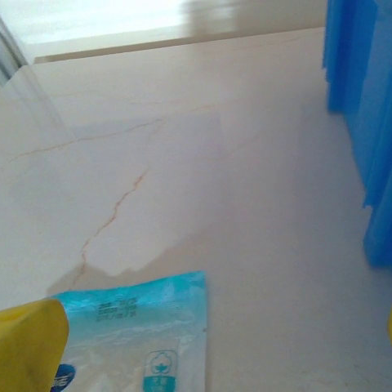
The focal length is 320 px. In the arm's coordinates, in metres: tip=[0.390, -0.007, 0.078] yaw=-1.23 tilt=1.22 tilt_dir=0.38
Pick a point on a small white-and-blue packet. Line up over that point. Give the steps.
Small white-and-blue packet: at (139, 335)
Spot straight below the gripper: (242, 377)
Gap right in the image: about -0.049 m
Gap up in the image: about 0.020 m
Image right, in the arm's axes = (cos(yaw), sin(yaw)) = (cos(-1.23), sin(-1.23)) = (0.334, -0.942)
Image up, in the arm's axes = (-sin(yaw), cos(yaw)) = (0.942, 0.334)
Move = gap right * image right + gap up * image up = -0.049 * (0.334, -0.942) + 0.020 * (0.942, 0.334) = (0.002, 0.053) m
Goal = tip + move = (0.390, -0.007) + (0.002, 0.053) = (0.392, 0.046) m
Length of the move = sqrt(0.002^2 + 0.053^2) = 0.053 m
Lined up before moving (within 0.02 m)? 0.053 >= 0.02, so no
